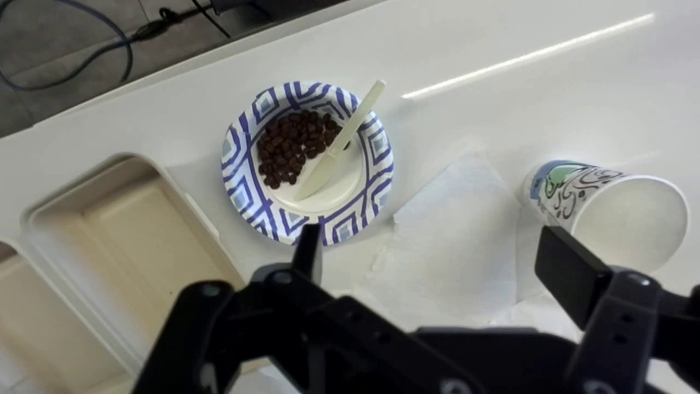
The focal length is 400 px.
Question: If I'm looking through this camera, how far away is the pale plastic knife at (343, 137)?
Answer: 34.2 centimetres.

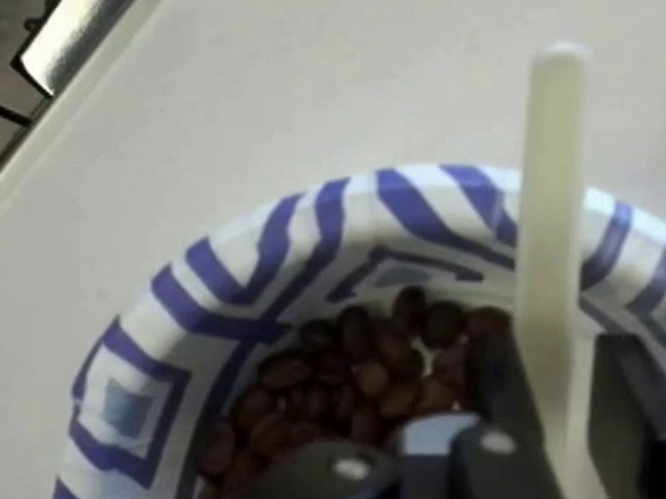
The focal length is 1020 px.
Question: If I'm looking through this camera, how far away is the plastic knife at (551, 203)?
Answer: 15.8 centimetres.

